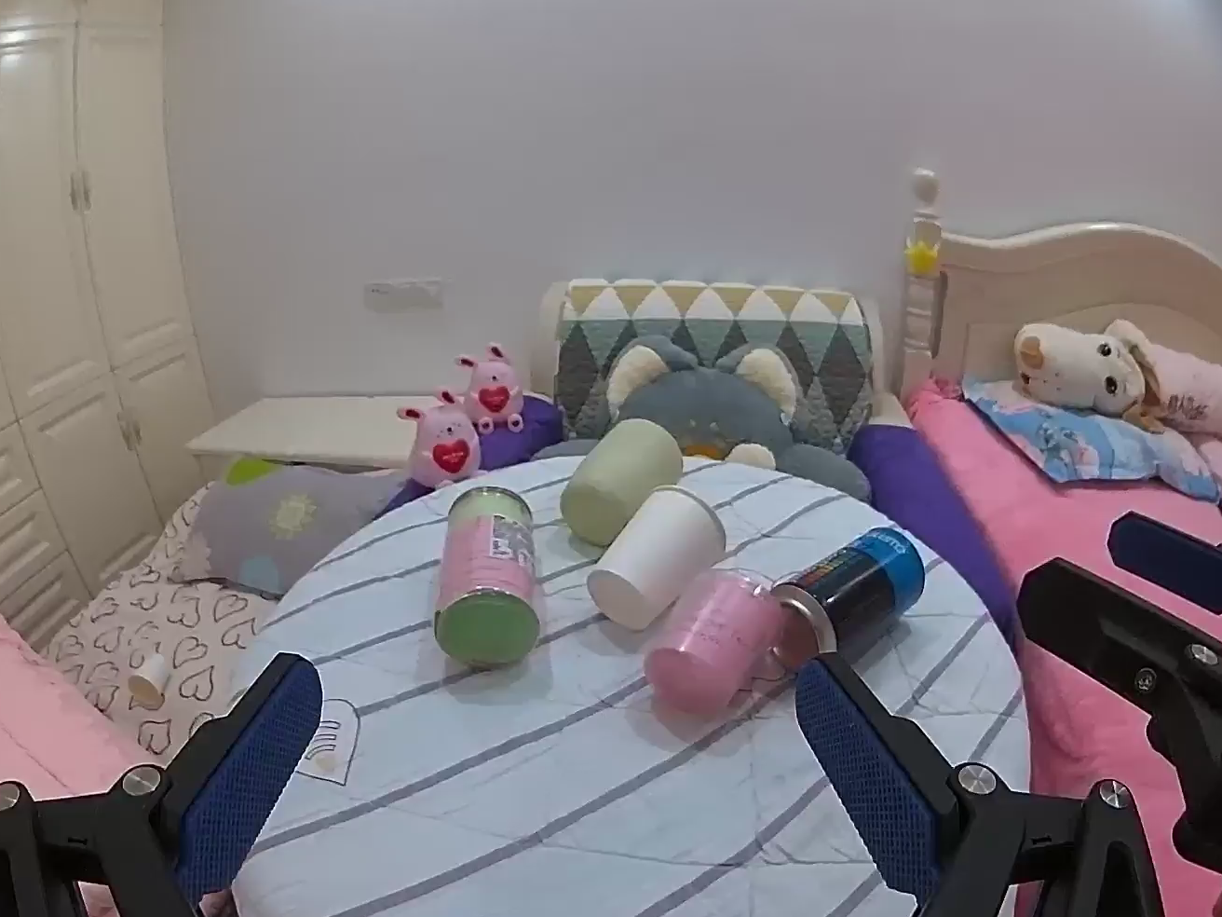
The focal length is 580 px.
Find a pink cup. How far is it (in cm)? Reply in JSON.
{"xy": [719, 629], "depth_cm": 30.0}
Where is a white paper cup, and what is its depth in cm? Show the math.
Pixel: (672, 537)
Edges: (612, 620), (704, 501)
Apparent size = √((704 - 612)² + (620 - 501)²) = 150 px
Actual size ≈ 10.4 cm
Distance = focal length · actual size / apparent size = 580 · 10.4 / 150 = 40.2 cm
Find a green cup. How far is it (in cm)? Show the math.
Pixel: (637, 457)
Edges: (567, 526), (668, 432)
Apparent size = √((668 - 567)² + (526 - 432)²) = 138 px
Actual size ≈ 12.3 cm
Distance = focal length · actual size / apparent size = 580 · 12.3 / 138 = 51.7 cm
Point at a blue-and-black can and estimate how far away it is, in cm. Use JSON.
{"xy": [848, 595], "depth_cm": 30.6}
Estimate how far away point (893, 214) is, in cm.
101.1
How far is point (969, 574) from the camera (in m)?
0.591
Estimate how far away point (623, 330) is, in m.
1.154
